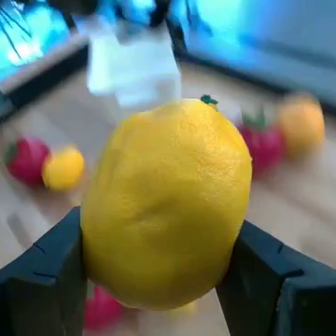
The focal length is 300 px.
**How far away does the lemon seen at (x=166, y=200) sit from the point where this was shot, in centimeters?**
Approx. 7.5 centimeters

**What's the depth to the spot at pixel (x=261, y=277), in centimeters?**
Approx. 7.2 centimeters

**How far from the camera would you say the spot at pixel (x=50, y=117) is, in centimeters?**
Approx. 54.0 centimeters

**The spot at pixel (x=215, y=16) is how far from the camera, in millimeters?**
Approx. 2443 millimeters

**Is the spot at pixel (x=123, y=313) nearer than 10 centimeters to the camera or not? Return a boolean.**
False

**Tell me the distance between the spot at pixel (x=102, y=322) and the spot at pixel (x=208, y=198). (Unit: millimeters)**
Approx. 241 millimeters

